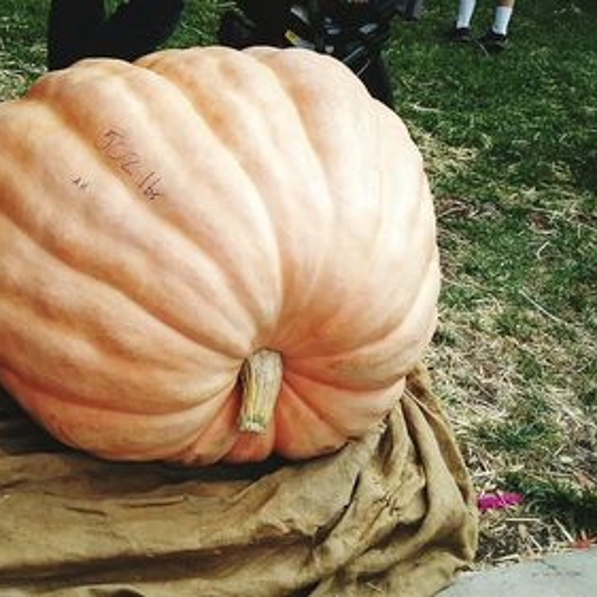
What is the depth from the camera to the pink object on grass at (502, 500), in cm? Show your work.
Edges: (477, 503), (521, 497)
Real span across the view ≈ 12.4 cm
Apparent span = sqrt((521 - 477)^2 + (503 - 497)^2) = 44 px
Focal length ≈ 1000 px
Distance = focal length * real span / apparent span = 1000 * 12.4 / 44 = 281.8 cm
